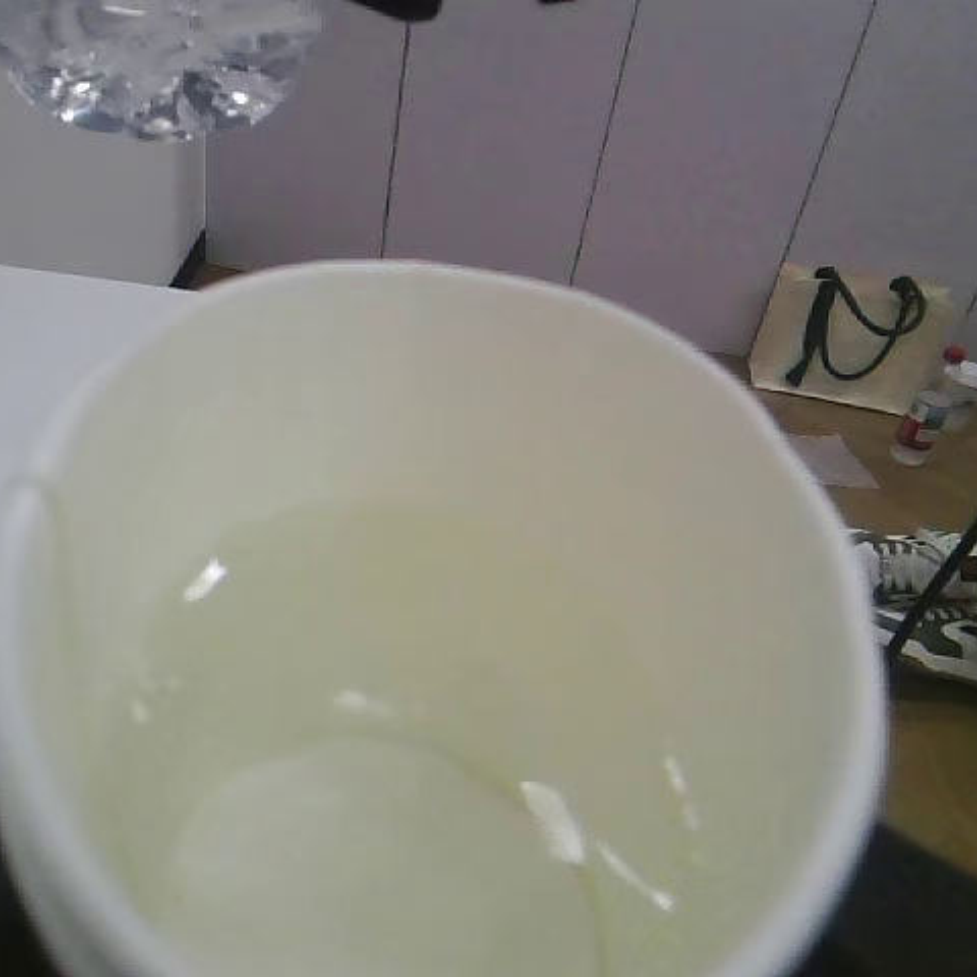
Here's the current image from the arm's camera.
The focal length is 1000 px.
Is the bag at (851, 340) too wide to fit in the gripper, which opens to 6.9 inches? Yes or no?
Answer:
yes
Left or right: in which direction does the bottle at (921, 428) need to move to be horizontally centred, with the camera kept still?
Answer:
left
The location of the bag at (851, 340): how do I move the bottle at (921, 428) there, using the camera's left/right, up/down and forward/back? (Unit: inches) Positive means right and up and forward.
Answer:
-4.5, 7.3, 2.1
